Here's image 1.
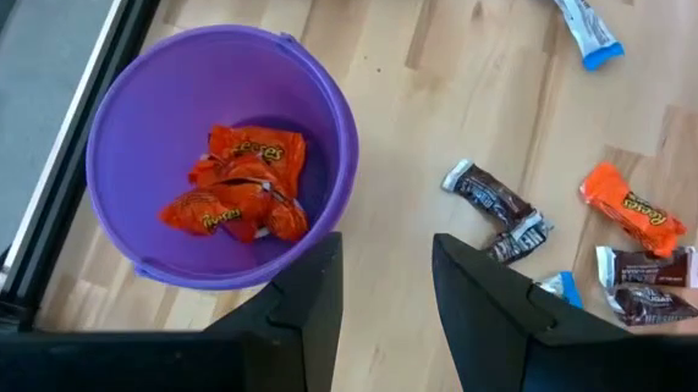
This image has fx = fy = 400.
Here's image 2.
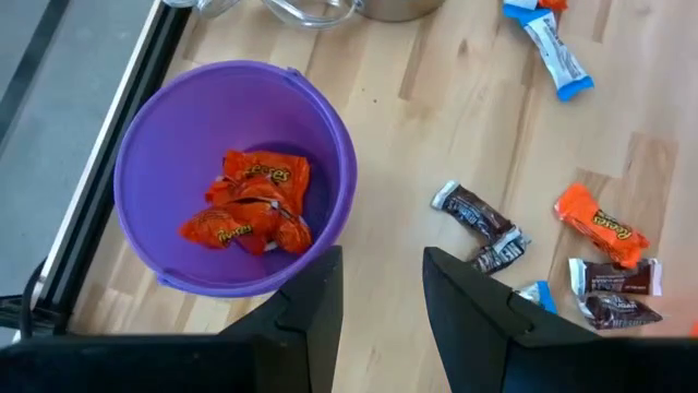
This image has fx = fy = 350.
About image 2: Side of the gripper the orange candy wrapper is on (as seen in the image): right
